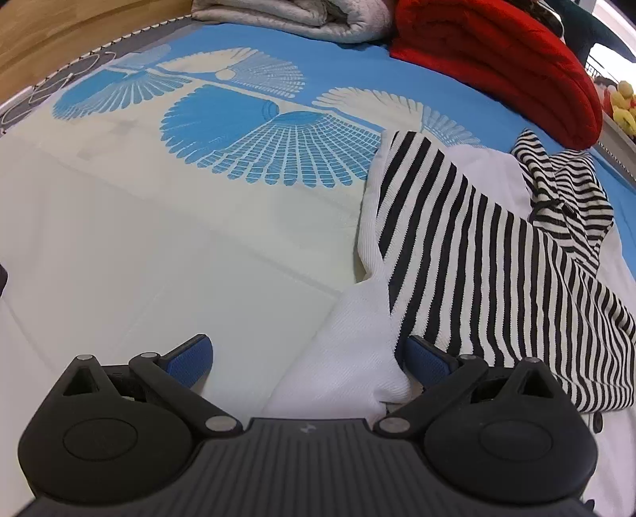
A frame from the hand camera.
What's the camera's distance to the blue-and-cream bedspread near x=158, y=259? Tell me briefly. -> Roughly 0.173m from the viewpoint.
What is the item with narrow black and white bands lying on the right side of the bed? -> It is a striped garment that appears to have a hood.
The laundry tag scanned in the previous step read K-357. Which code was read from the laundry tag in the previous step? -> K-357
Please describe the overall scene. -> A two-fingered gripper is positioned over a bed covered with a blue and cream fan-patterned cloth. A striped garment lies on the right, and folded red and grey bedding rests towards the back.
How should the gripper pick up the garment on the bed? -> Pinch a raised fold gently.
